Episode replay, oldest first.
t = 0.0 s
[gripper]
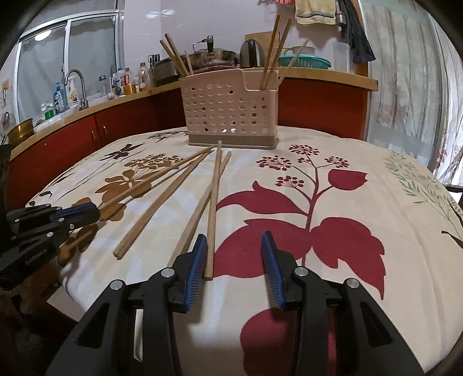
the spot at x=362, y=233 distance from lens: 5.0 inches
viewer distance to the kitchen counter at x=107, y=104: 26.1 inches
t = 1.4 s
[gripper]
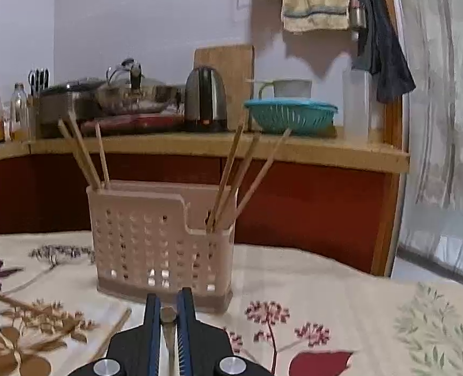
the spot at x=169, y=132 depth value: 42.3 inches
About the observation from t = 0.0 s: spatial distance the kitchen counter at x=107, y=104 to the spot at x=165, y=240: 37.2 inches
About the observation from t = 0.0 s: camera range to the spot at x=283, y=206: 6.8 inches
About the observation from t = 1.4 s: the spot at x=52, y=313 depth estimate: 13.7 inches
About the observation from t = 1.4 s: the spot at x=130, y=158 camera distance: 33.2 inches
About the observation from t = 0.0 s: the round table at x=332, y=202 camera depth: 6.7 inches
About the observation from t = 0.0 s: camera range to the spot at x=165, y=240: 5.7 inches
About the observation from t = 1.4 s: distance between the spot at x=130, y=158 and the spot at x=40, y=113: 25.1 inches
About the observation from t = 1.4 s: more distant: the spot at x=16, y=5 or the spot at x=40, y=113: the spot at x=16, y=5
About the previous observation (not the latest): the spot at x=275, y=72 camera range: 10.0 inches
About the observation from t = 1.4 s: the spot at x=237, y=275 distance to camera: 19.5 inches
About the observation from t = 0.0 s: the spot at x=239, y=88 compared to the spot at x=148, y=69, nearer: the spot at x=239, y=88
